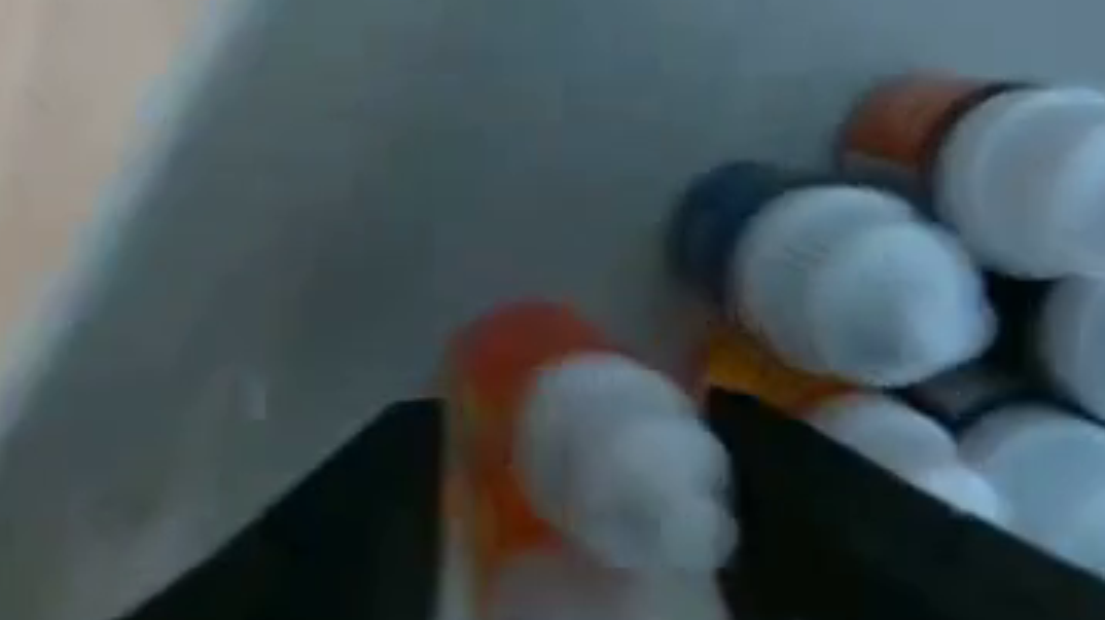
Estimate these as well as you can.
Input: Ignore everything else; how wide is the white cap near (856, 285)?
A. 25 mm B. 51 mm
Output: A.
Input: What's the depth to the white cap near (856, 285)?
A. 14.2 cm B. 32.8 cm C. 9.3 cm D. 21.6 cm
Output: C.
